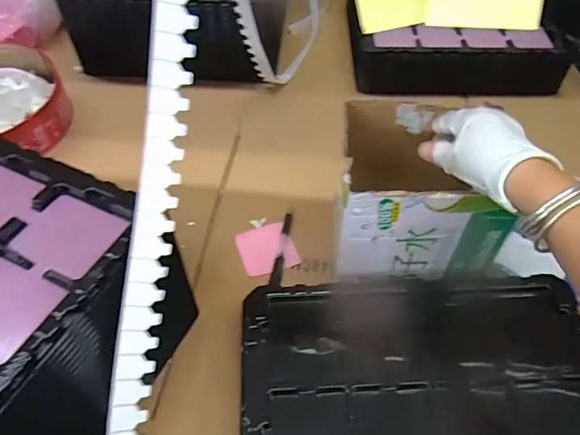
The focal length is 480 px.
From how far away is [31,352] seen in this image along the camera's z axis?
0.362m

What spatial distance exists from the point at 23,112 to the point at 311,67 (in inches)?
20.53

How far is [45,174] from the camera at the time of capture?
485 mm

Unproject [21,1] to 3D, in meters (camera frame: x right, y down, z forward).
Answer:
(-0.513, -0.414, 0.912)

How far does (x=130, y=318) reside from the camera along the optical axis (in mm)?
397

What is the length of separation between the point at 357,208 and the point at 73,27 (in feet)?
2.198

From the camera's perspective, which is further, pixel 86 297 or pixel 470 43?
pixel 470 43

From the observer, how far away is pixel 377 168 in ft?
1.925

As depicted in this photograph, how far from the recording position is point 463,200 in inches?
18.39

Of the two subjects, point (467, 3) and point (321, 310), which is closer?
point (467, 3)

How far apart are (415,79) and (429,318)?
481 mm

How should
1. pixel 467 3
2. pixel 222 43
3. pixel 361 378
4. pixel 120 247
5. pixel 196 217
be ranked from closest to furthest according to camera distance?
pixel 467 3 → pixel 120 247 → pixel 361 378 → pixel 196 217 → pixel 222 43

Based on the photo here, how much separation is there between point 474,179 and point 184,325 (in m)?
0.379

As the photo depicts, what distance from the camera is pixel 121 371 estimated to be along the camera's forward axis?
39.2 centimetres

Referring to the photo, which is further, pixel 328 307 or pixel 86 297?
pixel 328 307

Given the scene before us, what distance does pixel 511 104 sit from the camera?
896 millimetres

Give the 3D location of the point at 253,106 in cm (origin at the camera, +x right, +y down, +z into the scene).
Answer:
(-6.5, -19.9, 85.2)

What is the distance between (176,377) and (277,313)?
0.486 feet

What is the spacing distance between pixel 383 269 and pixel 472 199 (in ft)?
0.453

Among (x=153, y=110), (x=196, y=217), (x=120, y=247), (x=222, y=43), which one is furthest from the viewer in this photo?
(x=222, y=43)

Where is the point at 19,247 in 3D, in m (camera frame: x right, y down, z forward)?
(-0.245, 0.027, 0.432)

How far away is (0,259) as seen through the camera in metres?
0.425

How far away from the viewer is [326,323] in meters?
0.548
